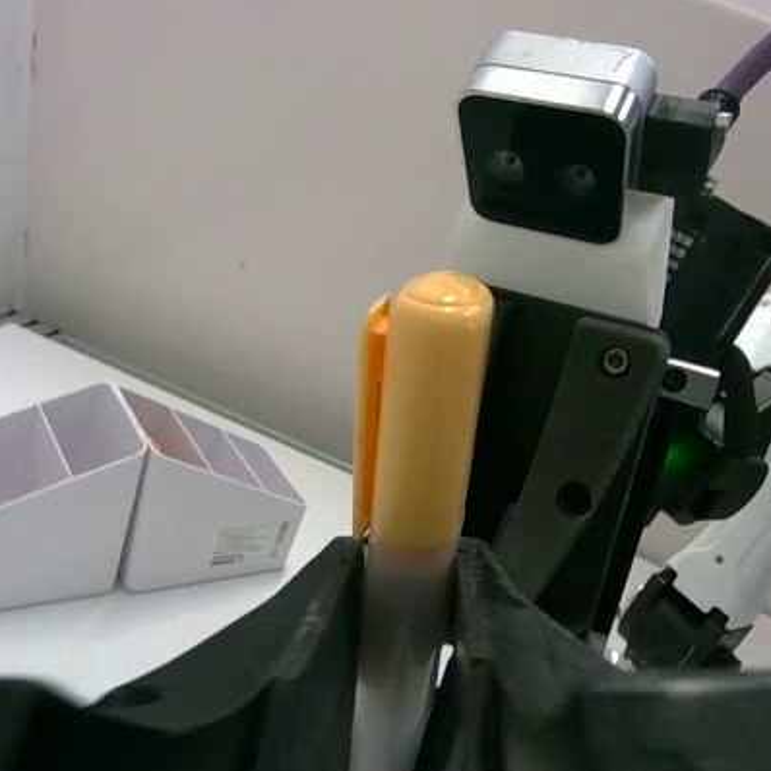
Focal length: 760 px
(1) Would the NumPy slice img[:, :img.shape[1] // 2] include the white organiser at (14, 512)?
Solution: yes
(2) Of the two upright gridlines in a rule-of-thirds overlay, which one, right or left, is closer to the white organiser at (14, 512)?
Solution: left
